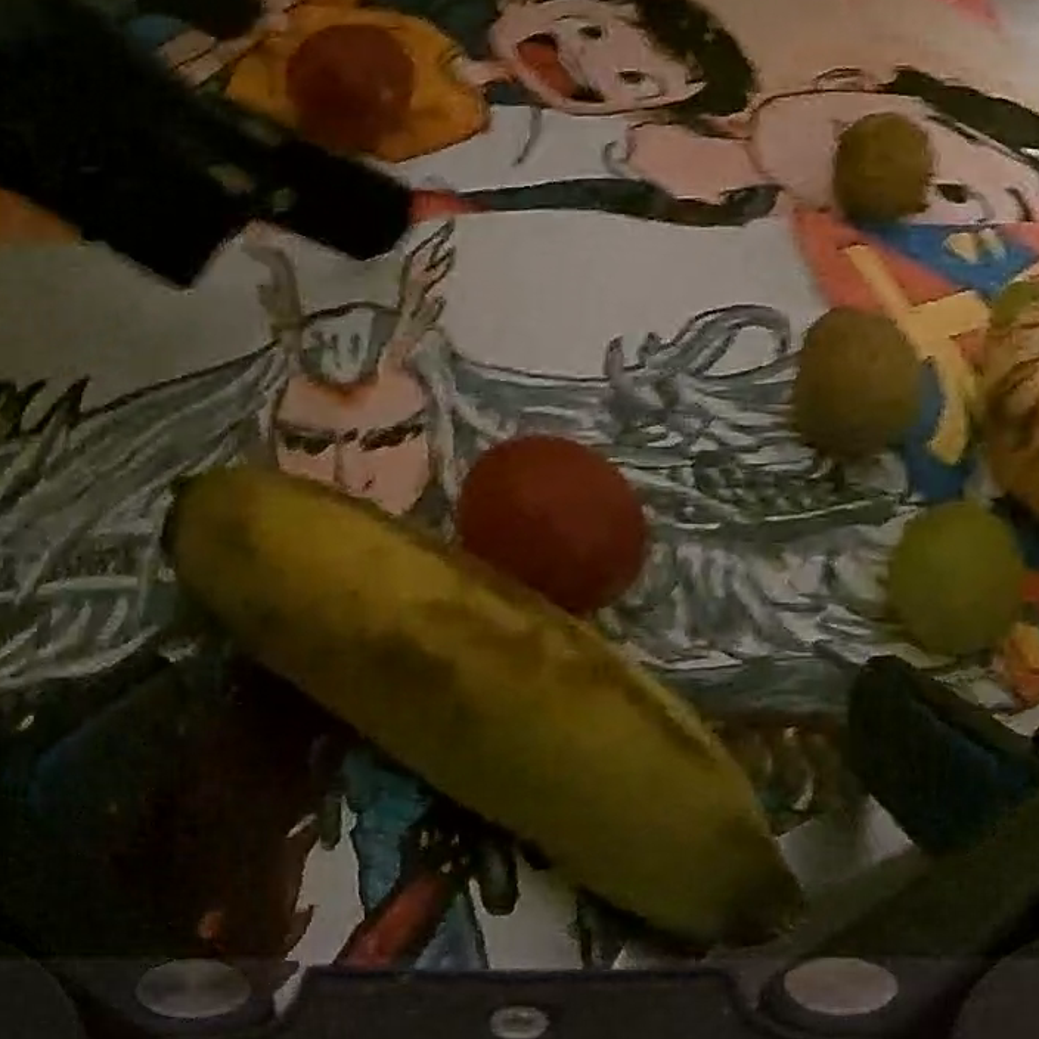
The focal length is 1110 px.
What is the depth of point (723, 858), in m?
0.124
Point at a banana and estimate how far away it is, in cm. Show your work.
Location: (477, 682)
Edge pixels: (431, 784), (551, 603)
Span in pixels = √((551 - 431)² + (784 - 603)²) = 217 px
Physical span ≈ 3.0 cm
Distance from the camera = focal length · physical span / span in pixels = 1110 · 3.0 / 217 = 15.3 cm
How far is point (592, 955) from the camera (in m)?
0.140
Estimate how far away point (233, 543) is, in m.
0.156
